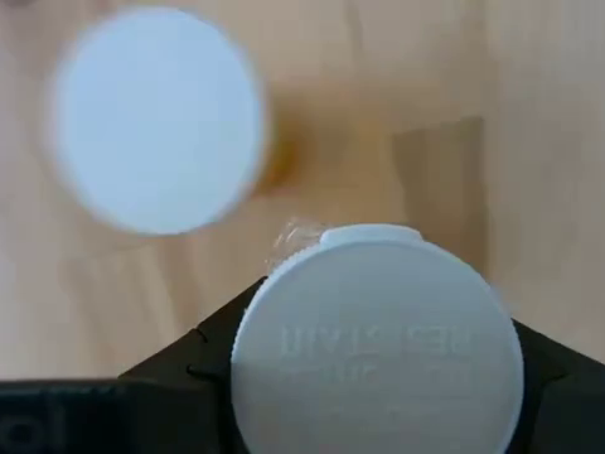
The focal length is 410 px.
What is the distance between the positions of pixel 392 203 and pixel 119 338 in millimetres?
118

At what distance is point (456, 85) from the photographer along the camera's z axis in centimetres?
13.5

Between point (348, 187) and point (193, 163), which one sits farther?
point (348, 187)

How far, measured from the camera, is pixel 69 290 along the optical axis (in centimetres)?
16.3

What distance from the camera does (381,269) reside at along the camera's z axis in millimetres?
61

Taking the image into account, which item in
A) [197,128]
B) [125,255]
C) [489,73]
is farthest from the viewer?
[125,255]

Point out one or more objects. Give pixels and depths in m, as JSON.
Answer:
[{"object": "amber pill bottle", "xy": [378, 339], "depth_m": 0.061}]

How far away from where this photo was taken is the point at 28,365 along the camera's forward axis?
6.66 inches

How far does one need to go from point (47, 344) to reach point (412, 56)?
0.581 ft

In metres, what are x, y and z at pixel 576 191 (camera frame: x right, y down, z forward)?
(0.094, -0.012, 0.135)

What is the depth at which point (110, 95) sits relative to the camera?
83 mm

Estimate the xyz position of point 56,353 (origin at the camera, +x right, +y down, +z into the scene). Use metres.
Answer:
(-0.099, 0.051, 0.167)

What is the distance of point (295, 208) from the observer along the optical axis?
0.147 meters

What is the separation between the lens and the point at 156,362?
2.51 inches

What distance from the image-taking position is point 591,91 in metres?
0.130

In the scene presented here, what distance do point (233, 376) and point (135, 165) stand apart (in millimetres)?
46

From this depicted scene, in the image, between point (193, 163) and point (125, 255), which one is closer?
point (193, 163)

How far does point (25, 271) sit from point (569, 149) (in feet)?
0.674
